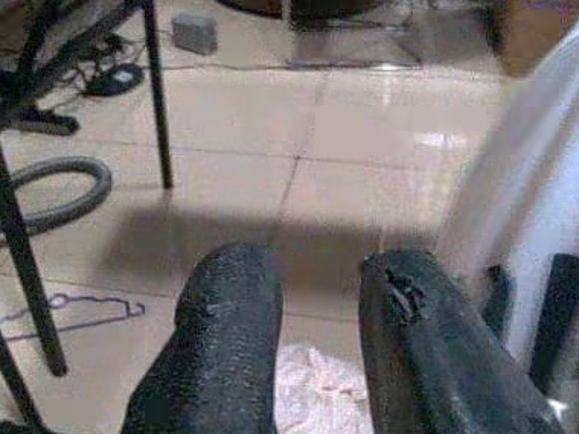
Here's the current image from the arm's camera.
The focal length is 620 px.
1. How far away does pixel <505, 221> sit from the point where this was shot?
roughly 32.1 centimetres
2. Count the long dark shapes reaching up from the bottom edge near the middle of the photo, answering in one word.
Two
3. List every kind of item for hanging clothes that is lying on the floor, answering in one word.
Hanger
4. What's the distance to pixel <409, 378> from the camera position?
roughly 6.7 centimetres
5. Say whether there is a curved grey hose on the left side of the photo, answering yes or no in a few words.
Yes, there is one.
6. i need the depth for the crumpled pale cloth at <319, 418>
roughly 93.9 centimetres
